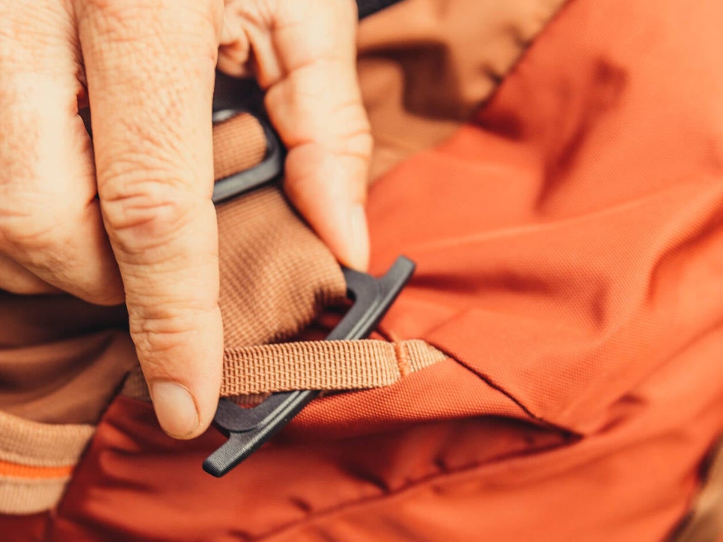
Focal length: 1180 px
The depth of the brown webbing strap at [316, 366] is 20 cm.
Along its longest axis, the brown webbing strap at [316, 366] measures 5 cm.
The actual length of the black buckle at [294, 401] is close to 5 cm.
The camera depth at the black buckle at [294, 401] is 20 cm.
